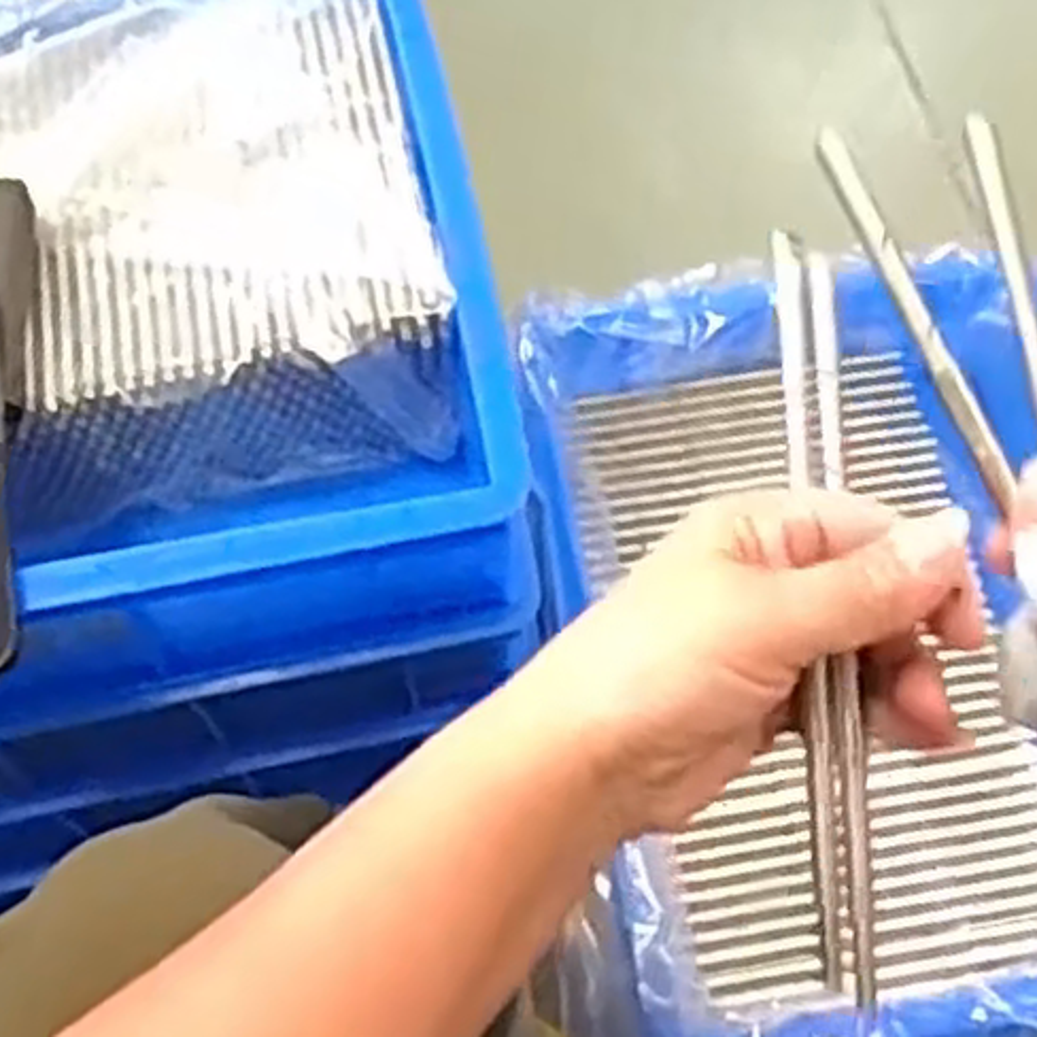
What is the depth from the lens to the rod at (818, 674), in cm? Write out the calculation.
Opposite edges: (790, 233), (841, 989)
True size across the line of sight ~ 21.5 cm
Apparent size = sqrt((841 - 790)**2 + (989 - 233)**2) = 758 px
Focal length ~ 1450 px
Depth = focal length * true size / apparent size = 1450 * 21.5 / 758 = 41.1 cm
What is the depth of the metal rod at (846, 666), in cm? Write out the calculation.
Opposite edges: (823, 256), (861, 1005)
True size across the line of sight ~ 21.4 cm
Apparent size = sqrt((861 - 823)**2 + (1005 - 256)**2) = 750 px
Depth = focal length * true size / apparent size = 1450 * 21.4 / 750 = 41.4 cm
